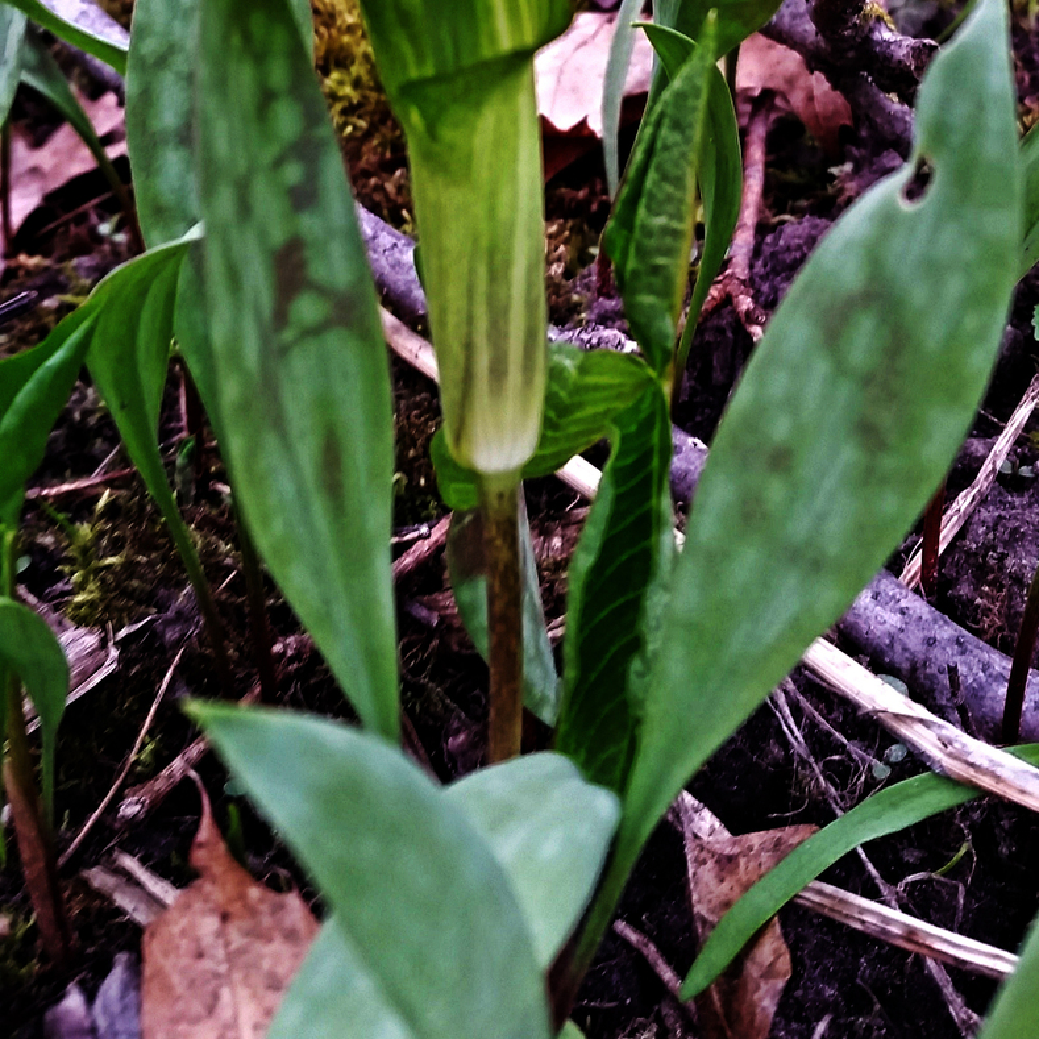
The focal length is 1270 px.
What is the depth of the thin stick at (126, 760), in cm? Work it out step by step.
Edge pixels: (183, 650), (58, 867)
Actual span: about 5.4 cm
Span in pixels = sqrt((183 - 58)^2 + (867 - 650)^2) = 250 px
Depth = focal length * actual span / span in pixels = 1270 * 5.4 / 250 = 27.4 cm
